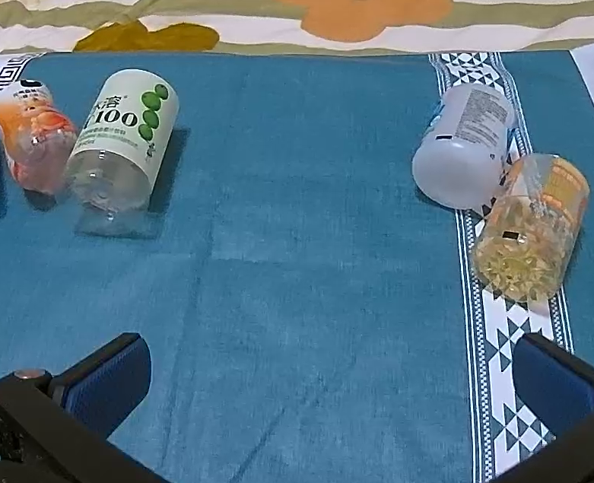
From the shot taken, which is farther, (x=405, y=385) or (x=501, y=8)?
(x=501, y=8)

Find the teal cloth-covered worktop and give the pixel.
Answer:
(319, 269)

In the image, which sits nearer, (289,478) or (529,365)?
(529,365)

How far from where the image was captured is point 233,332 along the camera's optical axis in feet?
1.119

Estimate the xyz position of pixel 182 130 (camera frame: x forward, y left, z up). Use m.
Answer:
(0.438, 0.091, 0.087)

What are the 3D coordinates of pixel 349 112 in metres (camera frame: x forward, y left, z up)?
(0.446, -0.042, 0.104)

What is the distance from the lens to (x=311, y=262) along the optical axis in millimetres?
368

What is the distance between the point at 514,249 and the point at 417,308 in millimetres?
72

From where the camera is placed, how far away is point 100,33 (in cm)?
83.3

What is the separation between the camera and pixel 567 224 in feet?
1.036

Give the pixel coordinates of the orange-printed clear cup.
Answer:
(33,144)

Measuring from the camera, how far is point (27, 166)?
365 millimetres

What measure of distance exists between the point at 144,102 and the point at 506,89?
1.003 ft

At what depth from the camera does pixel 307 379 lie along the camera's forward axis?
32.3 cm

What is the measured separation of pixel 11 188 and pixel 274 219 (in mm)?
213

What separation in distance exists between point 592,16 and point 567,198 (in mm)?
637

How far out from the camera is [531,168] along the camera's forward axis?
338 mm

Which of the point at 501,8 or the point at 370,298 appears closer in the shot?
the point at 370,298

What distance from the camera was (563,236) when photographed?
1.020 feet
